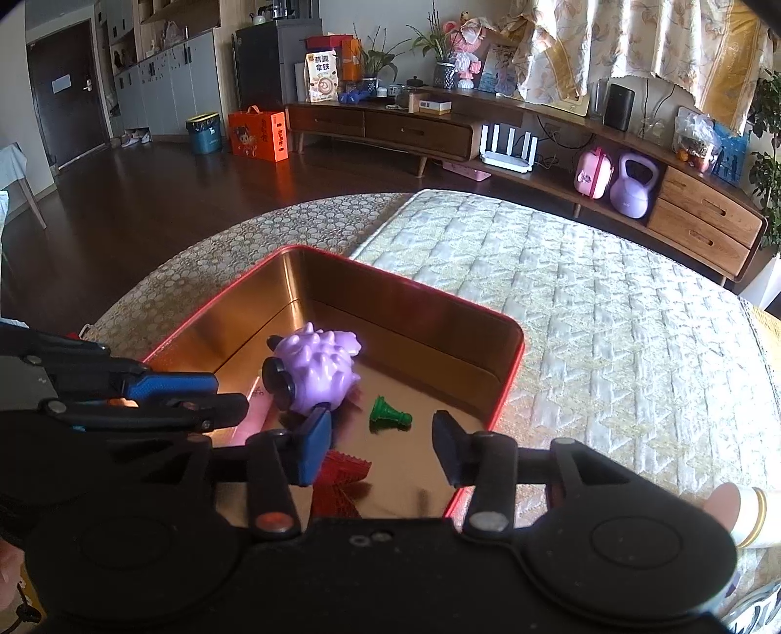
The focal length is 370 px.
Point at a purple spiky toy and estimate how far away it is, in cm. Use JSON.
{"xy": [318, 370], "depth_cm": 19.6}
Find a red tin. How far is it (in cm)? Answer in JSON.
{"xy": [405, 283], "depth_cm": 23.1}
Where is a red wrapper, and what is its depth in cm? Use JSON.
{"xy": [342, 483], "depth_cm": 17.0}
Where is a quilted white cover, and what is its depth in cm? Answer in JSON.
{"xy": [610, 317], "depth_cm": 30.1}
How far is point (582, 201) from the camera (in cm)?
128.0
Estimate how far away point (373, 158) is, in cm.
189.6
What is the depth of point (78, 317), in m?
1.06
